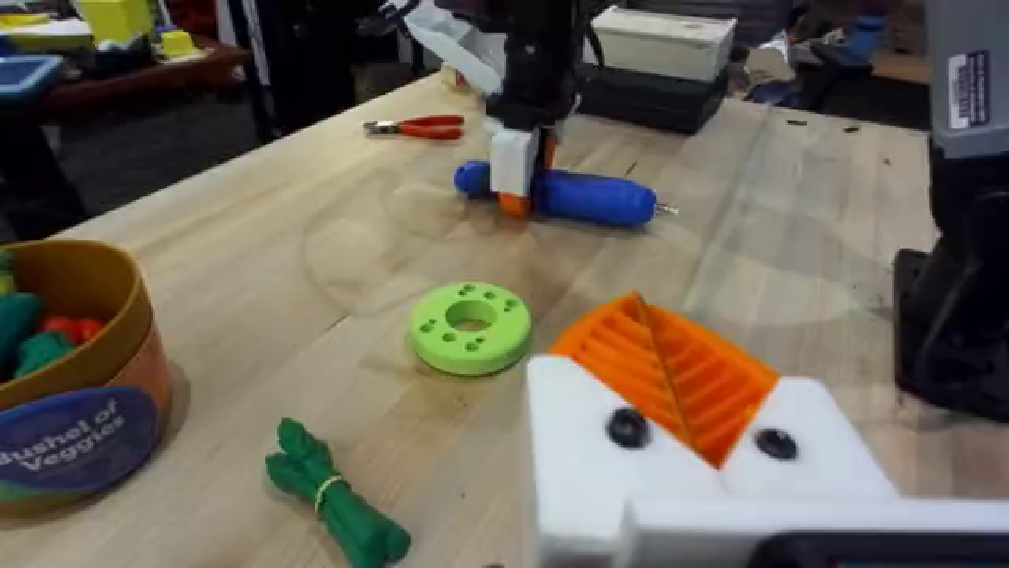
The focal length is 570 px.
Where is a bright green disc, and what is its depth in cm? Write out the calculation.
Position in the image: (464, 349)
Edge pixels: (410, 328), (530, 328)
Size in the image = 530 − 410 = 120 px
Actual size ≈ 8.6 cm
Distance = focal length × actual size ÷ size in the image = 570 × 8.6 ÷ 120 = 40.9 cm
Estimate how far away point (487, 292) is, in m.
0.446
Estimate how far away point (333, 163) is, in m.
0.685
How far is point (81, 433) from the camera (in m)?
0.289
